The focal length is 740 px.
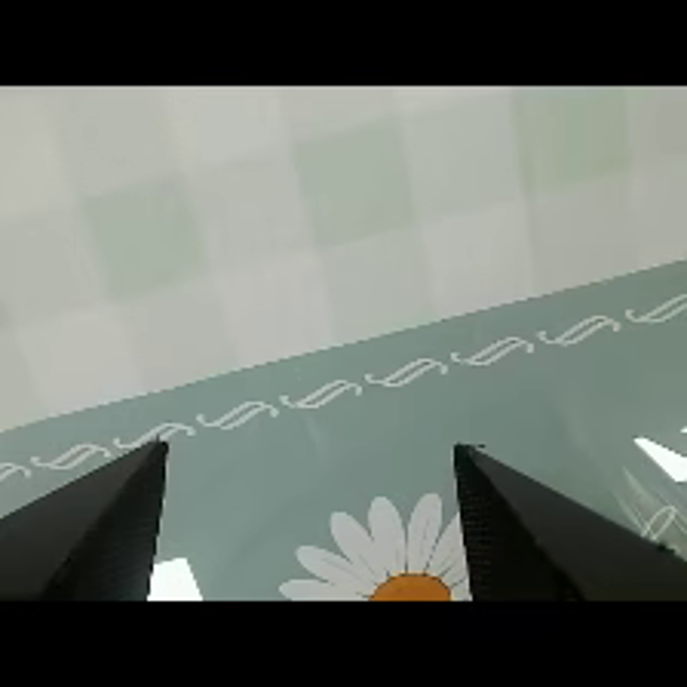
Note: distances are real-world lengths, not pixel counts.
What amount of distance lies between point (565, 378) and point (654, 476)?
6.4cm

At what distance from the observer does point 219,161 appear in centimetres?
25.9

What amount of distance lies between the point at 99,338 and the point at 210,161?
8.0cm

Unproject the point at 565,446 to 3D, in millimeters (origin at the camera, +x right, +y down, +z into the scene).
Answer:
(103, 38, 308)

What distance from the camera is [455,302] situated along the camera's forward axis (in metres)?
0.28

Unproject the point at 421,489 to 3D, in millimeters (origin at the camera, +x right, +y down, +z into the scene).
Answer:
(43, 57, 311)

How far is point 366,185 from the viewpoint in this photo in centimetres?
26.5

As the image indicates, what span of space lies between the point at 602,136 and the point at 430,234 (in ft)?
0.23

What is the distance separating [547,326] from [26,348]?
0.661ft

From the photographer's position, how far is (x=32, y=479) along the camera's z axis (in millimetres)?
301

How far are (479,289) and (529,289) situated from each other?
19mm

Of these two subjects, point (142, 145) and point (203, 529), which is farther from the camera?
point (203, 529)

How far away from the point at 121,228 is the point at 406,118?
0.11 m

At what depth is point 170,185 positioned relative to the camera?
0.26 m

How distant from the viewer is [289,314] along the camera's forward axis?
0.923 ft

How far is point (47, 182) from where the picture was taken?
0.849 ft

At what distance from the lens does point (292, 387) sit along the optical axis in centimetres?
29.2

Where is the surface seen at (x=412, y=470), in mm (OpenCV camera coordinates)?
(39, 48, 308)

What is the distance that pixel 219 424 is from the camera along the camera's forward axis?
29.6 centimetres

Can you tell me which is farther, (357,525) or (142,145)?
(357,525)
